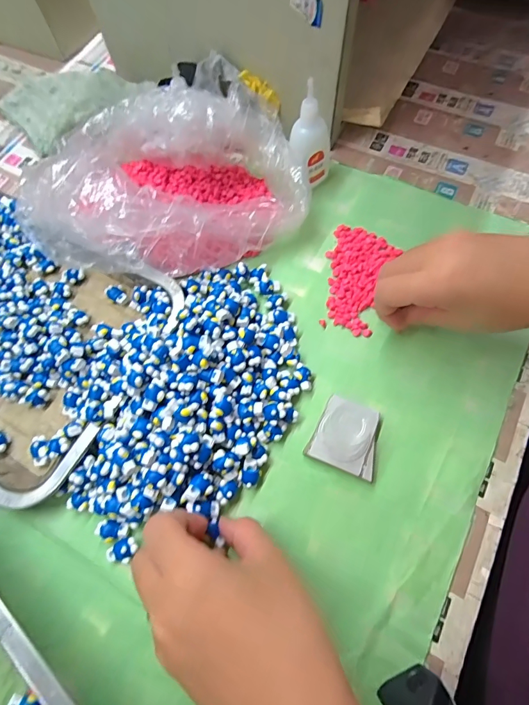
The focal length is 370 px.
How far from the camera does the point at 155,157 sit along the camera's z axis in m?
0.35

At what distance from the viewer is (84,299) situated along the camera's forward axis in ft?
1.11

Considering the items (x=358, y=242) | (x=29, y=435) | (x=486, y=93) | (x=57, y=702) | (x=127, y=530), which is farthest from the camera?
(x=486, y=93)

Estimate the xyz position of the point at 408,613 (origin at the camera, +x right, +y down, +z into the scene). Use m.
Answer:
(0.091, 0.166, 0.233)

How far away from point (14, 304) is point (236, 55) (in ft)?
1.20

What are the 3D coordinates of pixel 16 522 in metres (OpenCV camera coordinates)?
(-0.180, 0.124, 0.268)

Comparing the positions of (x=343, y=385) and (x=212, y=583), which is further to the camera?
(x=343, y=385)

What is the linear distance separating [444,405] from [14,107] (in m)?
0.57

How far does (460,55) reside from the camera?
433 millimetres

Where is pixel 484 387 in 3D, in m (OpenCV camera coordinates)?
(0.171, 0.027, 0.286)

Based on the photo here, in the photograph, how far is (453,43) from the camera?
44.0cm

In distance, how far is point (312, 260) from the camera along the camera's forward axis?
1.130 feet

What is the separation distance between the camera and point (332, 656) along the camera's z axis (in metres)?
0.17

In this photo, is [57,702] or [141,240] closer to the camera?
[57,702]

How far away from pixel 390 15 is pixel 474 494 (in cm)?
53.7

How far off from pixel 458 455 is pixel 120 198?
12.31 inches

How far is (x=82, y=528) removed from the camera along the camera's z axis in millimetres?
267

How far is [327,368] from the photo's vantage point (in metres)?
0.30

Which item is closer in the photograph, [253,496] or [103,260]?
[253,496]

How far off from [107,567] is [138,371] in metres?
0.14

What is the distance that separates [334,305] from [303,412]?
9.8 cm

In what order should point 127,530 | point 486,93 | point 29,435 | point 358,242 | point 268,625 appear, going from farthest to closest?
point 486,93 > point 358,242 > point 29,435 > point 127,530 > point 268,625

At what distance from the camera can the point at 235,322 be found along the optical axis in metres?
0.30
